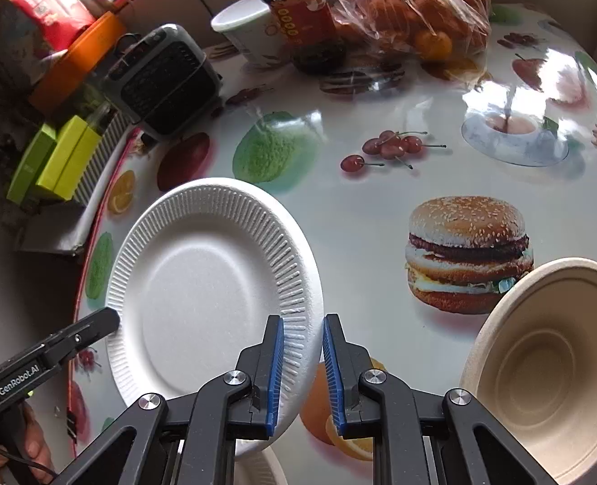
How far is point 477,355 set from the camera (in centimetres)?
9.8

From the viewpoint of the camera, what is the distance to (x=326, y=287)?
0.618 feet

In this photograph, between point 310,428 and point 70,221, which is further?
point 70,221

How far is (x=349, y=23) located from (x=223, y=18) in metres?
0.154

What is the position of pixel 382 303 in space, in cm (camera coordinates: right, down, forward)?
(5.4, 3.9, 17.1)

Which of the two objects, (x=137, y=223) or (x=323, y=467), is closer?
(x=323, y=467)

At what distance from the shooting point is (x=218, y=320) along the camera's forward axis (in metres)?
0.151

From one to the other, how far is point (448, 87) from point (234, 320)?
0.895 feet

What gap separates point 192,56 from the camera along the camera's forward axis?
0.253 m

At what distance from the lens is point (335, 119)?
0.241m

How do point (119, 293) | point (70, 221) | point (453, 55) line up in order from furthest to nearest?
point (70, 221), point (453, 55), point (119, 293)

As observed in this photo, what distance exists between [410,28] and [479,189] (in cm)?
18.4

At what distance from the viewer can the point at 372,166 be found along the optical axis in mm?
209

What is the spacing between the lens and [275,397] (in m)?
0.077

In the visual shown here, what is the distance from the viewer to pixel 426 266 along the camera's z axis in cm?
16.8

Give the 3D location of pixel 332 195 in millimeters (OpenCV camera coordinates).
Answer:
(26, -36, 212)

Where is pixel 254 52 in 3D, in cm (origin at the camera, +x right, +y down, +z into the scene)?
(-5.6, -24.1, 29.3)

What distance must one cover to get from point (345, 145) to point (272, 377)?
0.645ft

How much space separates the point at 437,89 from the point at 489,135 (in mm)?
72

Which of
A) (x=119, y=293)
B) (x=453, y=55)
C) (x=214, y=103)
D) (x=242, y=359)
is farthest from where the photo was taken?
(x=214, y=103)

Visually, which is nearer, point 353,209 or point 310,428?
point 310,428

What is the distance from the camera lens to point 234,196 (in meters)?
0.157

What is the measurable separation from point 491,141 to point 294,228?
0.183 m
